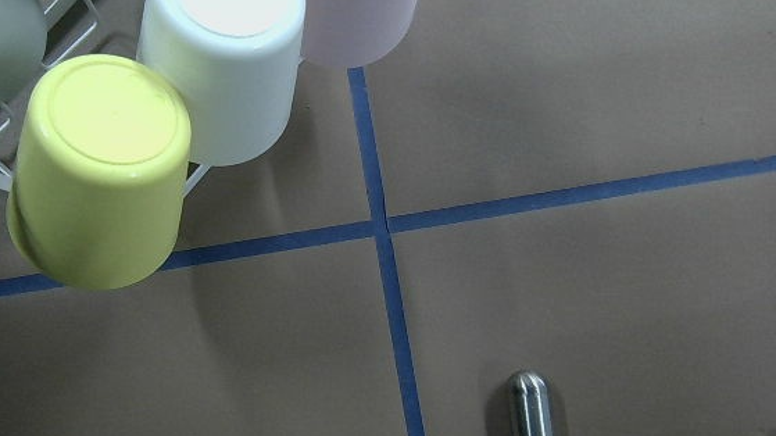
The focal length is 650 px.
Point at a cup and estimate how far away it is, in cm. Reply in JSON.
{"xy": [96, 199], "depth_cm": 23.3}
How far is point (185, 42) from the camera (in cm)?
23.2
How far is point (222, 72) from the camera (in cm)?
24.1
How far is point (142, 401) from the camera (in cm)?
37.6
